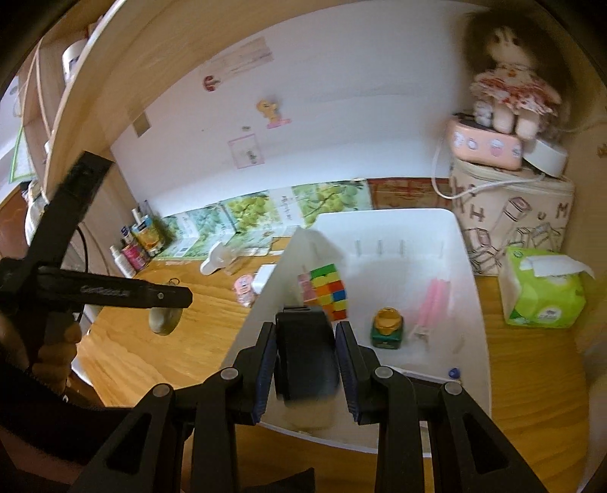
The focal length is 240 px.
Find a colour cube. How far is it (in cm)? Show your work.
Pixel: (326, 290)
Opposite edges: (304, 301), (344, 289)
Span in the image = √((344 − 304)² + (301 − 289)²) = 42 px
Actual span ≈ 5.2 cm
Depth = focal length × actual span / span in the image = 240 × 5.2 / 42 = 29.7 cm
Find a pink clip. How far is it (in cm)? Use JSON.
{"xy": [433, 303], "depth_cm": 27.3}
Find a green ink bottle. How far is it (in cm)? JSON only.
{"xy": [387, 328], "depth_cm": 24.2}
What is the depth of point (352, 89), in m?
0.30
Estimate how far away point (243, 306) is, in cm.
39.5
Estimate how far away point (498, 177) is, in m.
0.19
